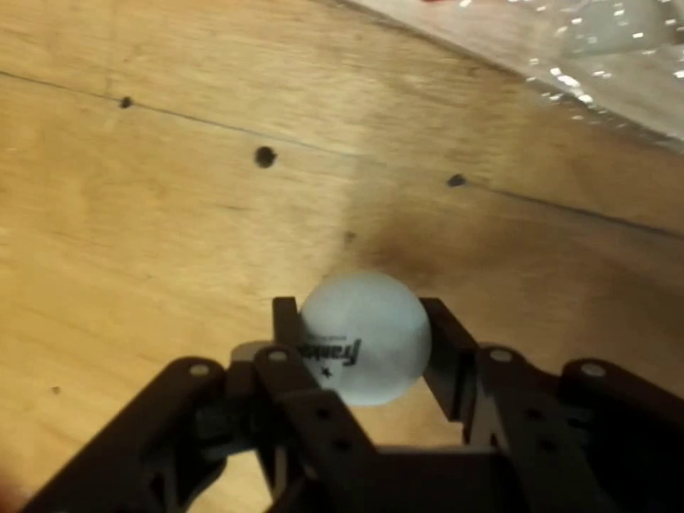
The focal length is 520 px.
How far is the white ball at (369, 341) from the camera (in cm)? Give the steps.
True span ≈ 3.8 cm
Endpoints: (316, 288), (412, 384)
Span in the image = √((412 − 316)² + (384 − 288)²) = 136 px
Depth = focal length × true span / span in the image = 520 × 3.8 / 136 = 14.5 cm
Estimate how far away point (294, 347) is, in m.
0.133
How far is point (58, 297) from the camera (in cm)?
27.3
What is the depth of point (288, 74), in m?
0.210
